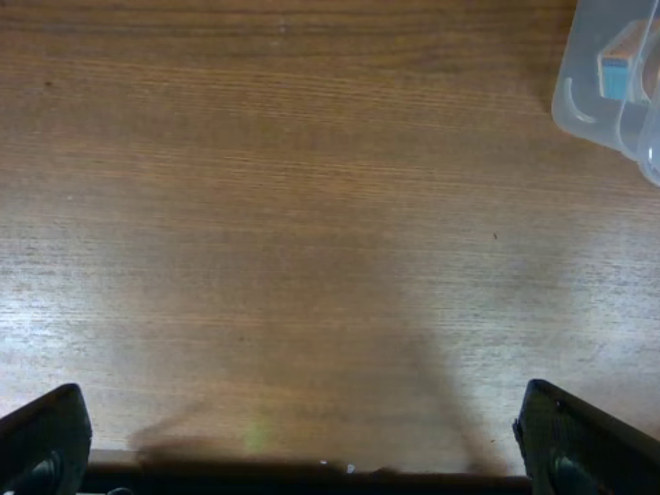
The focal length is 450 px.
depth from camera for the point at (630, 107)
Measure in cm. around 18.2 centimeters
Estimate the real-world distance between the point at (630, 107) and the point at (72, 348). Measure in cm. around 35.2 centimeters
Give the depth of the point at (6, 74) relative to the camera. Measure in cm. around 23.9 centimeters
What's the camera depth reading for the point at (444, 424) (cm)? around 34.8 centimeters
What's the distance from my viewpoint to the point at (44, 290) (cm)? around 28.9 centimeters
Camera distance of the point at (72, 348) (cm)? around 30.7 centimeters
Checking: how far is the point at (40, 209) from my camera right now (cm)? around 26.9 centimeters
